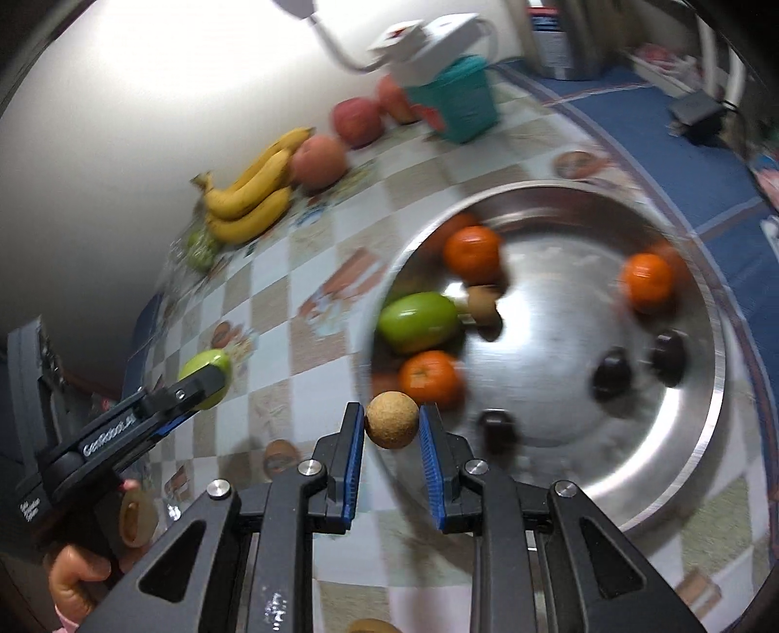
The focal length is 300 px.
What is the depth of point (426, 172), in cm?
27.7
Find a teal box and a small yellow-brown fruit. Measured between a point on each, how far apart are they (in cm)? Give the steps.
Teal box: at (458, 106), depth ≈ 22.8 cm
Small yellow-brown fruit: at (390, 414), depth ≈ 12.2 cm
Offset across the image ≈ 27.0 cm
Depth offset = 22.8 − 12.2 = 10.6 cm
Total distance = √(offset across the image² + depth offset²) = √(27.0² + 10.6²) = 29.0 cm
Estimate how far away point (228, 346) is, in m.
0.339
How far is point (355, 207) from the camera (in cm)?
30.7
